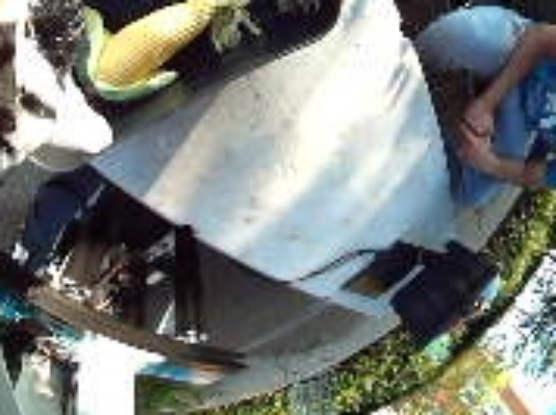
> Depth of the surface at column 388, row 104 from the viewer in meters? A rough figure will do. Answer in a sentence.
I'd say 0.44 m.
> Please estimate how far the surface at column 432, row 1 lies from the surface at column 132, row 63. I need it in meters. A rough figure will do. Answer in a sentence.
That's roughly 1.51 m.
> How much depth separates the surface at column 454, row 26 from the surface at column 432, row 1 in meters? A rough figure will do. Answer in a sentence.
That's about 0.43 m.
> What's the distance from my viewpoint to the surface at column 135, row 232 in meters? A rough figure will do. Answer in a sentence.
It's about 0.63 m away.
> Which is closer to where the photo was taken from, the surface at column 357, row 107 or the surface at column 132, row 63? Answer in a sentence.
The nearer one is the surface at column 132, row 63.
